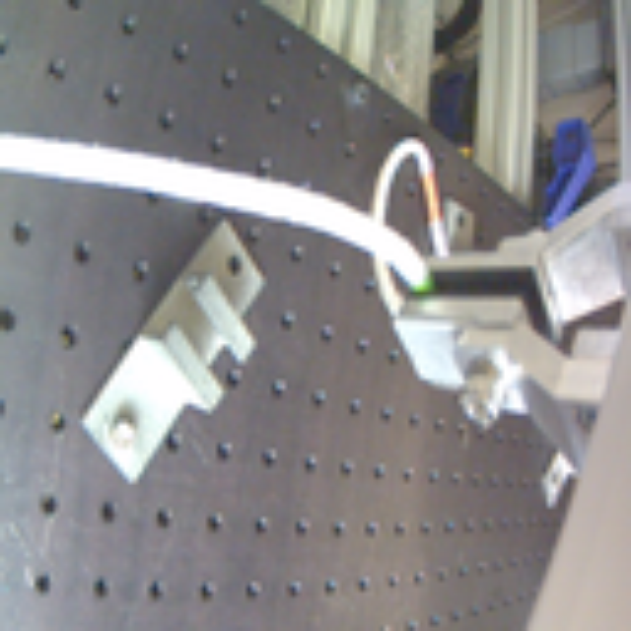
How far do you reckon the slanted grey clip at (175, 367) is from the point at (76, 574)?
7.6 cm
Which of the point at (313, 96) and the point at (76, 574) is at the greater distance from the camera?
the point at (313, 96)
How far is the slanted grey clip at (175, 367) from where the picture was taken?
18.8 cm
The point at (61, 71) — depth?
18.2 cm
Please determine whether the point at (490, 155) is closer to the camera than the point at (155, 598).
no
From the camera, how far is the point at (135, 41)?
19.8 cm
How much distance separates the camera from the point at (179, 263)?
21.2 cm
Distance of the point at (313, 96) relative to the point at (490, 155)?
22.3 cm
